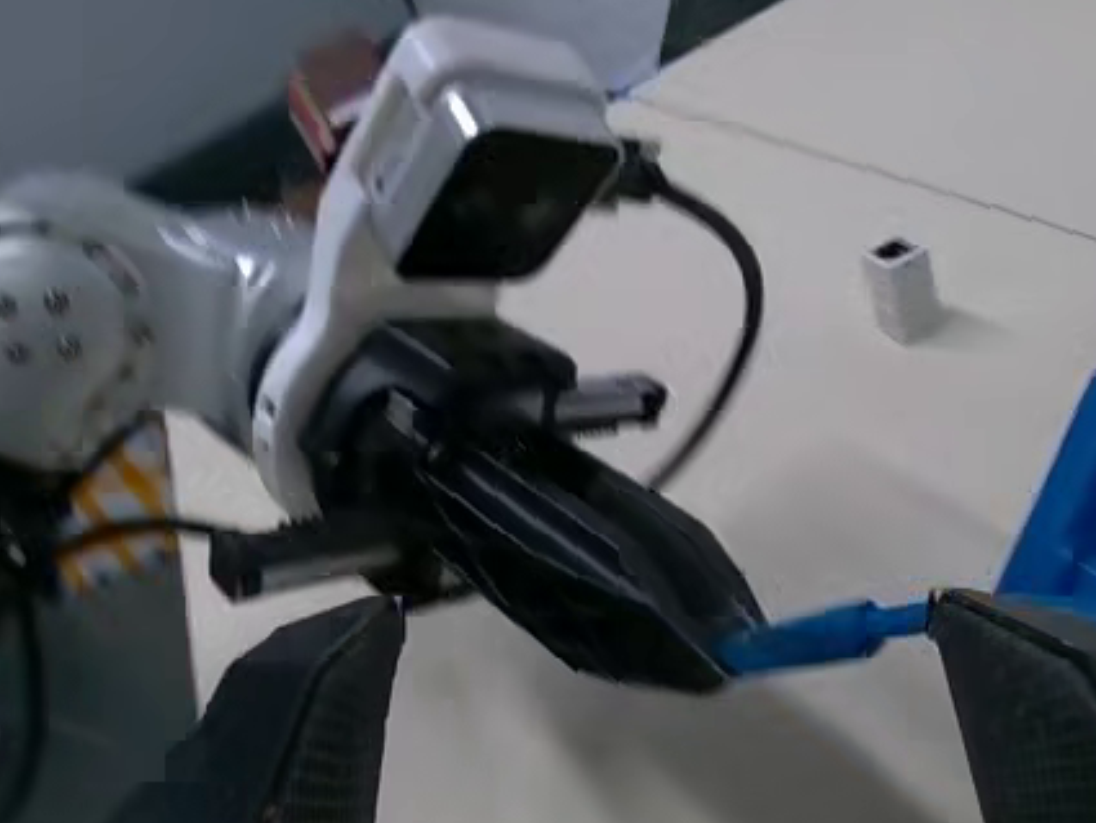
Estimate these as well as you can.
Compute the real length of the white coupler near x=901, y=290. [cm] 4.1 cm, roughly.
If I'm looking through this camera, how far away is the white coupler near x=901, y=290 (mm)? The depth is 374 mm.
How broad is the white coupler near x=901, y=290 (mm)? 24 mm wide.
